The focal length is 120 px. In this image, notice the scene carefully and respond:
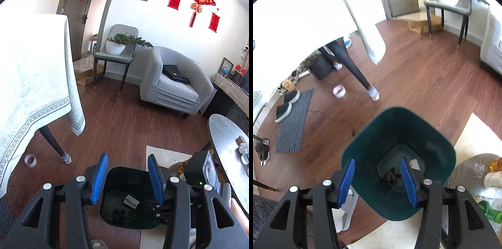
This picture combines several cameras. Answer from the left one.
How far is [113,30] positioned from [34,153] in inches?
59.83

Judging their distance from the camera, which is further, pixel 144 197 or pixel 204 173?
pixel 144 197

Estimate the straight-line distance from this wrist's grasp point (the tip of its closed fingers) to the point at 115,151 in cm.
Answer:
66.1

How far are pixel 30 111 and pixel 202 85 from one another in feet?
4.349

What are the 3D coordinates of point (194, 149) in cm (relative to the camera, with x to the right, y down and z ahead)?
(64.4, 22.4, 93.8)

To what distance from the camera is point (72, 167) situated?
2.027ft

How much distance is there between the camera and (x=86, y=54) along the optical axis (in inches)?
95.07

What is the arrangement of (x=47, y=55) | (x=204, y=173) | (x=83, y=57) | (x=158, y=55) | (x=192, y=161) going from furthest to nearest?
1. (x=83, y=57)
2. (x=158, y=55)
3. (x=47, y=55)
4. (x=192, y=161)
5. (x=204, y=173)

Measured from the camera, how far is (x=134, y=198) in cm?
54.5

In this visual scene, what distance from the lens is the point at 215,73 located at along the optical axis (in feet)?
4.093

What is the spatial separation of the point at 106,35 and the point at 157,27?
65.5 centimetres

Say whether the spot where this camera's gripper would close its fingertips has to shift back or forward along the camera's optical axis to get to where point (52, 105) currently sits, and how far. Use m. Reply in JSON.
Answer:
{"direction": "forward", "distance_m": 0.133}

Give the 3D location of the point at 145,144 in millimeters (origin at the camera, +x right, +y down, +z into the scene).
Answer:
(155, 148, 871)

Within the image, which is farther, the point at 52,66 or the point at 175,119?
the point at 175,119

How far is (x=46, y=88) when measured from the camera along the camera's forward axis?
0.227 meters

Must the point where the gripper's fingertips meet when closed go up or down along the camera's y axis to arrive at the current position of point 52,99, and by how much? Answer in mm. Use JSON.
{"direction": "up", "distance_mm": 102}

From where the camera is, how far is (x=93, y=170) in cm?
9.1

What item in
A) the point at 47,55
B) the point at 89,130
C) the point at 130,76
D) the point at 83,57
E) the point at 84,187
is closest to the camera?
the point at 84,187

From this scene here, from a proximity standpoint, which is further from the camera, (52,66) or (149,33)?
(149,33)

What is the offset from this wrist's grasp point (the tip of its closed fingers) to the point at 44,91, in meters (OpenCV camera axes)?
(-0.194, -0.116, 0.094)

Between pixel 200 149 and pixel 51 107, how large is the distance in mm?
1197

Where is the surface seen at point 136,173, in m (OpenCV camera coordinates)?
(0.047, 0.189, 0.422)

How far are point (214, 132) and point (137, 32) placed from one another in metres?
1.426

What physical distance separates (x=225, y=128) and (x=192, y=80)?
3.360 ft

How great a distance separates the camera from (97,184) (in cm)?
7.9

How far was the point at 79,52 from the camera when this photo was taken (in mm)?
2090

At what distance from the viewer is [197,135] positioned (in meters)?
1.103
